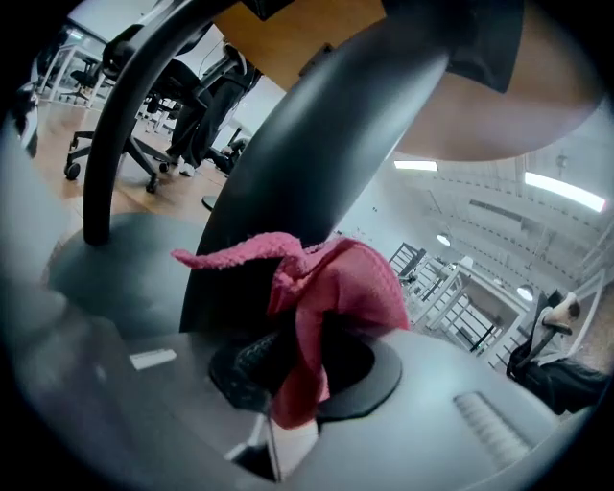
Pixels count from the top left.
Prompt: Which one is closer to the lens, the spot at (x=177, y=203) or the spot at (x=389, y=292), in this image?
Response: The spot at (x=389, y=292)

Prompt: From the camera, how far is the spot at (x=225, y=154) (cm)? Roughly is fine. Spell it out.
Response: One hundred seventy-two centimetres

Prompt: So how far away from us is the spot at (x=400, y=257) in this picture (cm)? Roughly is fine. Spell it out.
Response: Three hundred fifty-four centimetres

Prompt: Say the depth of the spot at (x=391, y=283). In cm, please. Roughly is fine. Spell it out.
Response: Nine centimetres

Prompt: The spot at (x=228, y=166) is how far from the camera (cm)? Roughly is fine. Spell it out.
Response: One hundred seventy-seven centimetres

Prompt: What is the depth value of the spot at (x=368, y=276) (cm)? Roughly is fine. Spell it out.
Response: Nine centimetres

